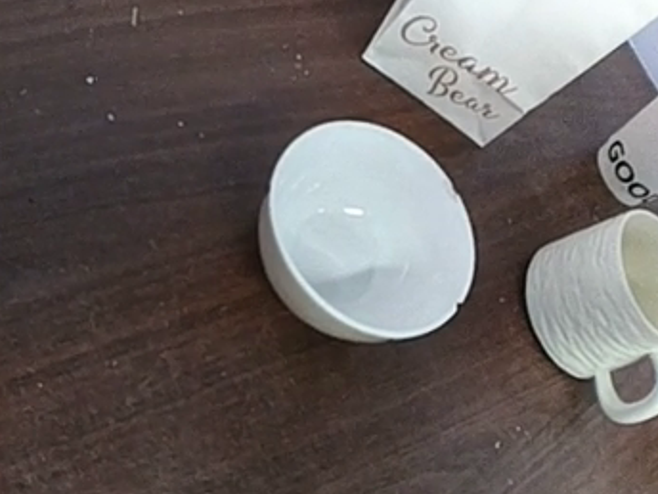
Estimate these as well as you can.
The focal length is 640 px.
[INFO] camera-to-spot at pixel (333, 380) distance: 346 mm
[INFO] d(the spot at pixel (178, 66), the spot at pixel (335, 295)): 172 mm
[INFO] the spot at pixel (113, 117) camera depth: 349 mm
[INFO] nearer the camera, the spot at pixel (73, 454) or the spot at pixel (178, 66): the spot at pixel (73, 454)
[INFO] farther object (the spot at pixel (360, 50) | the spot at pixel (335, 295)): the spot at pixel (360, 50)
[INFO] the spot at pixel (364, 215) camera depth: 370 mm
